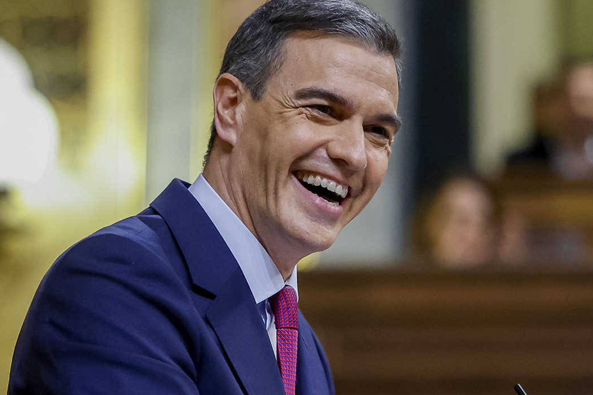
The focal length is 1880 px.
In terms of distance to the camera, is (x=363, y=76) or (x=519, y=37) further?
(x=519, y=37)

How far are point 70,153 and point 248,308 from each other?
19.6 feet

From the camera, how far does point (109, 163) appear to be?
323 inches

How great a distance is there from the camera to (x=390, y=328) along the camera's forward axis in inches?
244

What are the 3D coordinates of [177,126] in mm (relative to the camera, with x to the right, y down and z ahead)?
(-529, -317, 8344)

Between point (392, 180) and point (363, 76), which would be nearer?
point (363, 76)

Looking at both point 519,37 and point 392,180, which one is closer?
point 392,180

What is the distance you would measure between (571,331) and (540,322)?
0.10 m

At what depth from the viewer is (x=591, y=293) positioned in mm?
6098

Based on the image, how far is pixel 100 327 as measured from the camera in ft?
6.74

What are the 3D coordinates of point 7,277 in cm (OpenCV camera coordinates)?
(-124, 34, 805)

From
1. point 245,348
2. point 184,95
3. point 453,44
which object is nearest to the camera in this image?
point 245,348

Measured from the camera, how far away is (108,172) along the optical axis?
8.18 m

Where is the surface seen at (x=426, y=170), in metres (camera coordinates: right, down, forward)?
(0.81, -0.17, 11.69)

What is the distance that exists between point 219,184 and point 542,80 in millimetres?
14158

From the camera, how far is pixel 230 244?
2.48 meters

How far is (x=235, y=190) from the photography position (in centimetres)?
253

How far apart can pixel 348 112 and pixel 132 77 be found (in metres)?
5.99

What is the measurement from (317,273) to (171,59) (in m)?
2.42

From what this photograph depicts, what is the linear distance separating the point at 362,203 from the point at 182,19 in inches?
236

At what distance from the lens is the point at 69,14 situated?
8519 millimetres

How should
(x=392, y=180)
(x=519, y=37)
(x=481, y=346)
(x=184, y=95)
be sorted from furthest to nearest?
(x=519, y=37)
(x=392, y=180)
(x=184, y=95)
(x=481, y=346)

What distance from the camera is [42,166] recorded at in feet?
26.4
